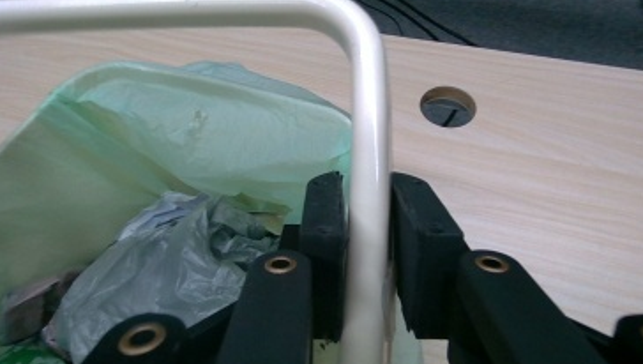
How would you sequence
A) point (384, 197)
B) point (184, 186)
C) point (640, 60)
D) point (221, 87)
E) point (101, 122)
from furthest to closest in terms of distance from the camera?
point (640, 60) > point (184, 186) > point (101, 122) > point (221, 87) > point (384, 197)

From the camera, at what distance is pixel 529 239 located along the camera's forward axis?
0.900 ft

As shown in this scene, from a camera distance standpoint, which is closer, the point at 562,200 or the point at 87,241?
the point at 87,241

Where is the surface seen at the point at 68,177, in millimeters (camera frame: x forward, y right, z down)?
(195, -127, -2)

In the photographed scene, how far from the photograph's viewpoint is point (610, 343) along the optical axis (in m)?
0.059

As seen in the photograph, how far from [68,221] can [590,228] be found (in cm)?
33.5

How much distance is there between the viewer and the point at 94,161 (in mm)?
204

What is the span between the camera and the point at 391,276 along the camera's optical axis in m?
0.088

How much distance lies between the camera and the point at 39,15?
0.131 meters

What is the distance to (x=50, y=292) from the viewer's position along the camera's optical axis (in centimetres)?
18.0

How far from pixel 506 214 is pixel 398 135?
0.356 ft

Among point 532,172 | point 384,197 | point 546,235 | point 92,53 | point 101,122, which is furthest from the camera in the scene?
point 92,53

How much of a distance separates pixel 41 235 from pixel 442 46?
364 millimetres

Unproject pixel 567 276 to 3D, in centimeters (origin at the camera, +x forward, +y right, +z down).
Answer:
(25.8, 17.0, 6.5)

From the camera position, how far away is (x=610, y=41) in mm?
1232

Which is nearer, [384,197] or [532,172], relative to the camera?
[384,197]

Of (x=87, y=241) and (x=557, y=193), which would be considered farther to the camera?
(x=557, y=193)

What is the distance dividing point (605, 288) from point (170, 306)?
270mm

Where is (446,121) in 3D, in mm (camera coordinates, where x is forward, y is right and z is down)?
(345, 113, -55)

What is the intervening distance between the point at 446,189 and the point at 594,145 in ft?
0.434

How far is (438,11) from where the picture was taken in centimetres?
138.1

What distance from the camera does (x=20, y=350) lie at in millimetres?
171

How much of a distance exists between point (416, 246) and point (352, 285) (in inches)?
0.67
